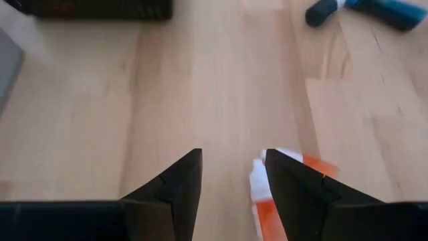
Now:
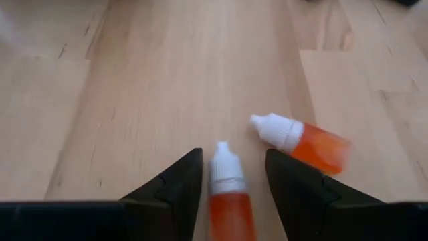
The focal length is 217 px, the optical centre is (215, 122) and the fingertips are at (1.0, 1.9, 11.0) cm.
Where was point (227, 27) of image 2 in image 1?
[242, 58]
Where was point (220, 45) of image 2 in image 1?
[238, 77]
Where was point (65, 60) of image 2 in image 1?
[112, 94]
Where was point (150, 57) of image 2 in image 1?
[180, 90]
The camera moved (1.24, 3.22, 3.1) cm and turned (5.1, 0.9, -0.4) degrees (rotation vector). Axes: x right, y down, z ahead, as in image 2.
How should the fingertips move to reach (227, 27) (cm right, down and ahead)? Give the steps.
Match in image 1: (242, 58)
Lens distortion: small
With the camera's turn undone = (242, 58) rotated by (-5.1, -0.9, 0.4) degrees = (238, 79)
Disparity in y = 79 - 27 = 52 px
Pixels from centre = 79 - 122 = -43 px
Depth = (focal length * move down - pixels from centre * move ahead) / disparity = (217 * 3.22 - (-43) * 3.1) / 52 = (698.74 - (-133.3)) / 52 = 832.04 / 52 = 16.0 cm
Right of the camera = (x - centre x) * depth / focal length = (227 - 215) * 16.0 / 217 = 0.9 cm
Down from the camera = (y - centre y) * depth / focal length = (27 - 122) * 16.0 / 217 = -7.0 cm
Offset = (right, down, depth) - fingertips = (0.9, -7.0, 16.0) - (1.0, 1.9, 11.0) = (-0.1, -8.9, 5.0) cm
Between the fingers? no
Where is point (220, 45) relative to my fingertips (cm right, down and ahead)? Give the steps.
Match in image 1: (238, 77)
Lens distortion: small
With the camera's turn undone = (238, 77) rotated by (-5.1, -0.9, 0.4) degrees = (234, 97)
Disparity in y = 97 - 45 = 52 px
Pixels from centre = 97 - 122 = -25 px
Depth = (focal length * move down - pixels from centre * move ahead) / disparity = (217 * 3.22 - (-25) * 3.1) / 52 = (698.74 - (-77.5)) / 52 = 776.24 / 52 = 14.9 cm
Right of the camera = (x - centre x) * depth / focal length = (220 - 215) * 14.9 / 217 = 0.3 cm
Down from the camera = (y - centre y) * depth / focal length = (45 - 122) * 14.9 / 217 = -5.3 cm
Offset = (right, down, depth) - fingertips = (0.3, -5.3, 14.9) - (1.0, 1.9, 11.0) = (-0.7, -7.2, 3.9) cm
Between the fingers? no
